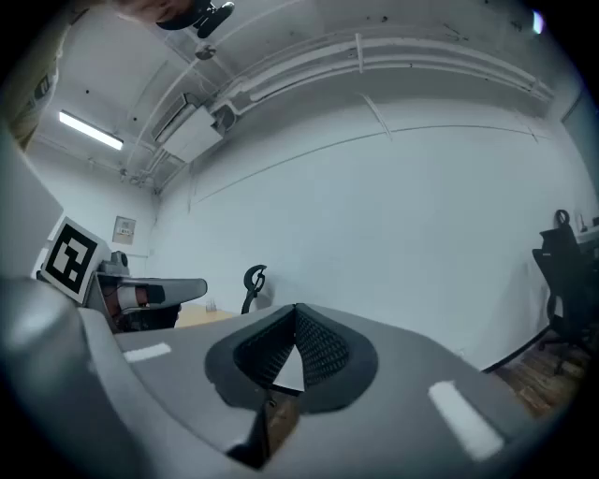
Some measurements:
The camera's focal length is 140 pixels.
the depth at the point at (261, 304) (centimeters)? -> 109.8cm
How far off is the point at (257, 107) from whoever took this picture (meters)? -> 1.448m
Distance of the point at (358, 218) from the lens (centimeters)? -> 92.9cm
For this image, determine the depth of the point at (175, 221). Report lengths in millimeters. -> 1927mm
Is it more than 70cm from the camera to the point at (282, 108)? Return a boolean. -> True
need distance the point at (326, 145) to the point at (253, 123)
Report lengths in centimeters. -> 120.1cm
